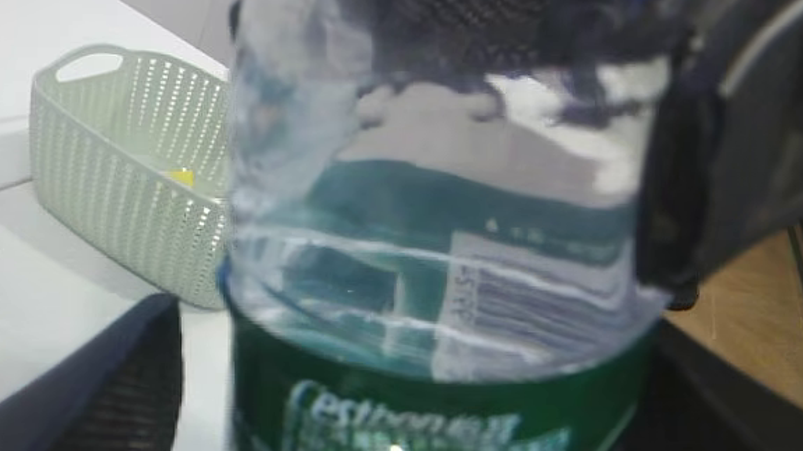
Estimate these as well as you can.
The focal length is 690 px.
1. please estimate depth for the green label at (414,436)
about 6.5 centimeters
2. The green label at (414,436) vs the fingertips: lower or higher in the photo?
lower
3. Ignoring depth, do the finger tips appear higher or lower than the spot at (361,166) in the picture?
lower
